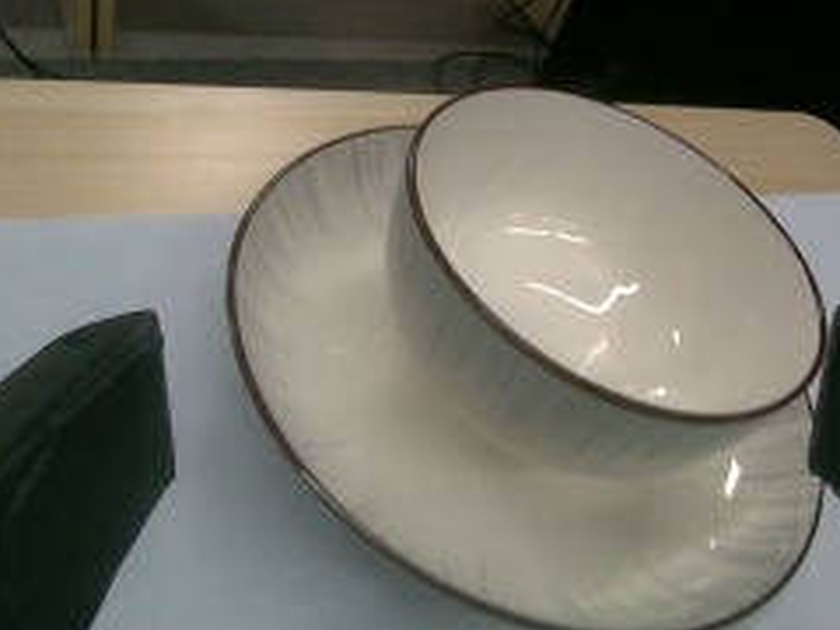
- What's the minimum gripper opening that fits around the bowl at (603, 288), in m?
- 0.101 meters
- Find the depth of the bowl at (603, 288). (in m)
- 0.228 meters
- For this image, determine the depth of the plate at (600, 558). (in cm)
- 20.7 centimeters
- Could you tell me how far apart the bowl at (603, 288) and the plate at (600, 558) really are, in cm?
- 7.7 centimeters
